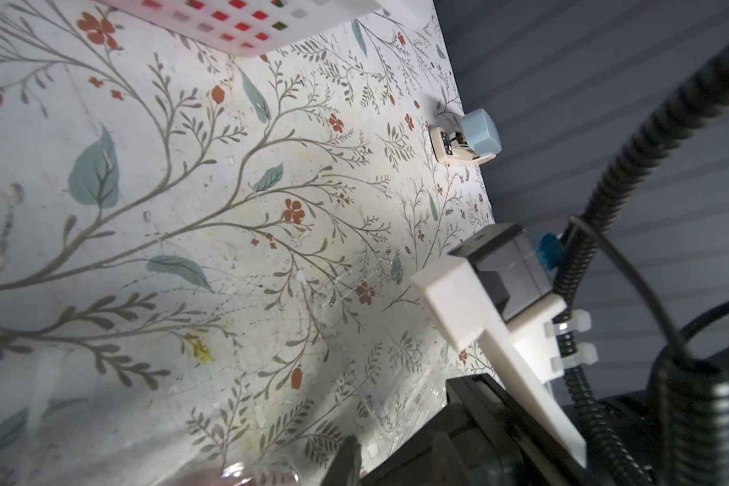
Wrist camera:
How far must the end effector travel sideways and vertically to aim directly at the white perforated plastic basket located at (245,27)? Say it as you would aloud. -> left: seven centimetres, up: twelve centimetres
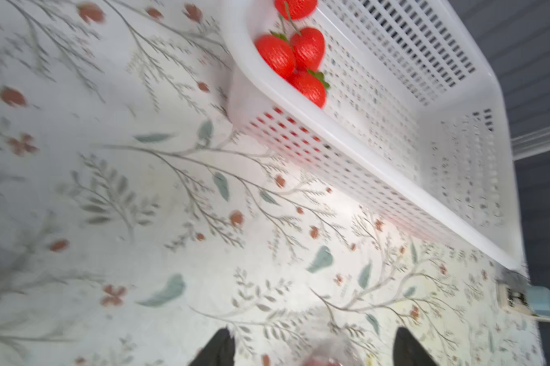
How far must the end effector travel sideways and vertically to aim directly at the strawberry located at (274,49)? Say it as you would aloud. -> left: three centimetres, up: eight centimetres
